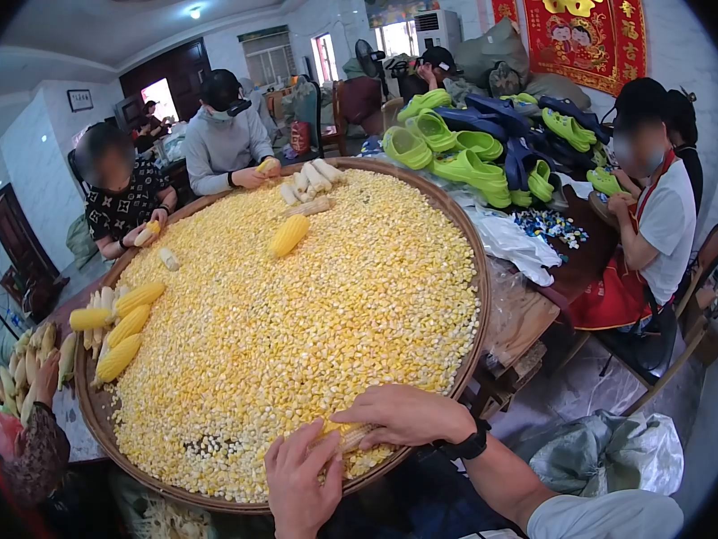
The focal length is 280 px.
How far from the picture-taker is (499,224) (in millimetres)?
667

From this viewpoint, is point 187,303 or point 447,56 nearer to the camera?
point 187,303

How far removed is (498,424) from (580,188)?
0.974 metres

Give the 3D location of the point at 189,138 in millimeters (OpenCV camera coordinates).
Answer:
(-764, -589, 967)

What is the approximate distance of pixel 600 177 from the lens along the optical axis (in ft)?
2.526

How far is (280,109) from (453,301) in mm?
5216

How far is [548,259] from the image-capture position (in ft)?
1.843

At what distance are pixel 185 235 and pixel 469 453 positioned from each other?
1031 millimetres

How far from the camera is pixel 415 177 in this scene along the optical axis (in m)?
0.826

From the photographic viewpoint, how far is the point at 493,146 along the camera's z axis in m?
0.763

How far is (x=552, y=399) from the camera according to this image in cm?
82.5

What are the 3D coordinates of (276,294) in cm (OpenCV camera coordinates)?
(-18.6, 5.6, 60.8)

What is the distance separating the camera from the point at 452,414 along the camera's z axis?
29.3cm

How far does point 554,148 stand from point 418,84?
2.854 ft

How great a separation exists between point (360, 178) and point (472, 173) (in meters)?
0.393

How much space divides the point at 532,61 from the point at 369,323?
2595mm

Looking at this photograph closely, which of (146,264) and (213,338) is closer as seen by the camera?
(213,338)

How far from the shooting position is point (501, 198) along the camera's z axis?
782 mm

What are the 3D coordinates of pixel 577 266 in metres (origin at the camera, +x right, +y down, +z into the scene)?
(0.593, -0.006, 0.572)

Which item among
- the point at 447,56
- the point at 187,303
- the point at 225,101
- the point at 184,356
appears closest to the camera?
the point at 184,356

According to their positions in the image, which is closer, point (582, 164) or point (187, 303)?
point (187, 303)

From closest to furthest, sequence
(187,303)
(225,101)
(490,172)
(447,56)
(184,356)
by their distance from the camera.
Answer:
(184,356), (187,303), (490,172), (225,101), (447,56)

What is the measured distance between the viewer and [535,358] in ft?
1.551
